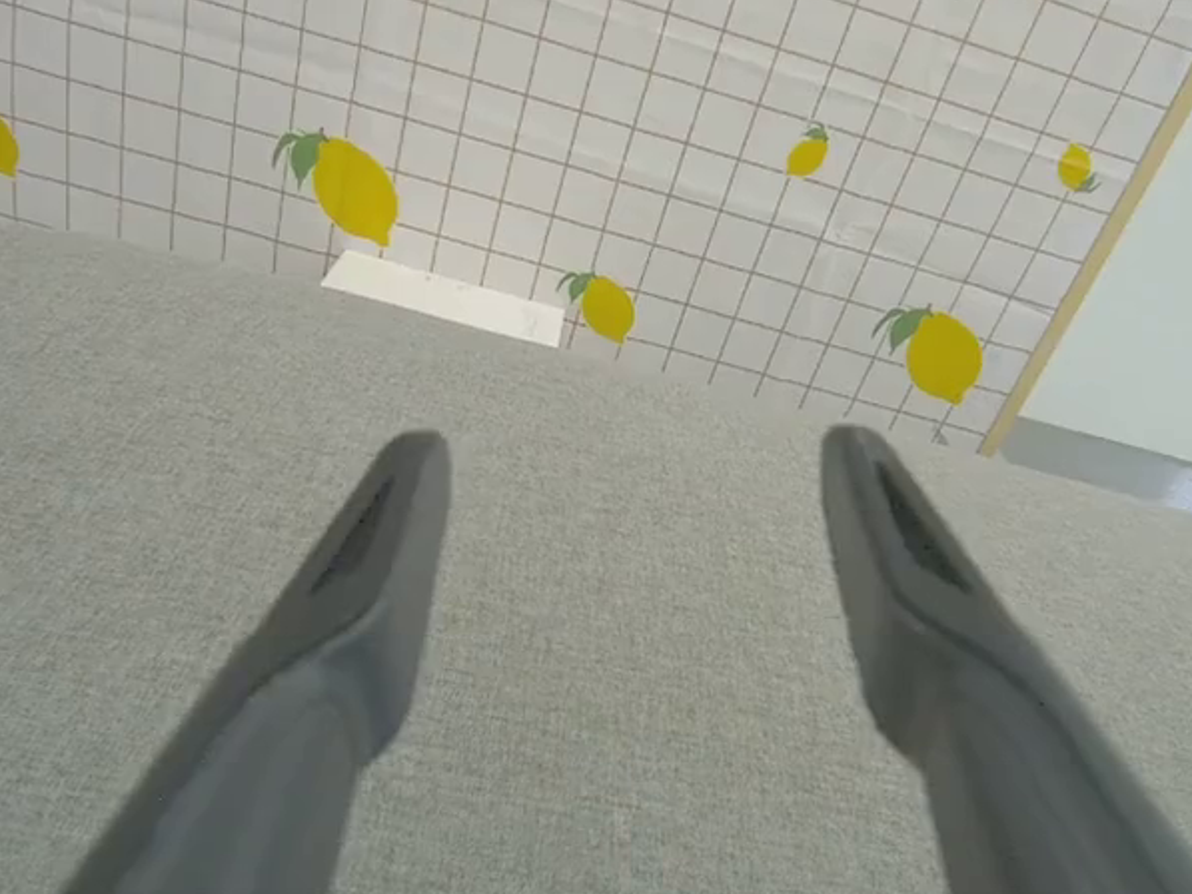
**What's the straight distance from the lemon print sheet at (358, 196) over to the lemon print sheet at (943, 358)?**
58.0 centimeters.

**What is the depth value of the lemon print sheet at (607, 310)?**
93.9 centimeters.

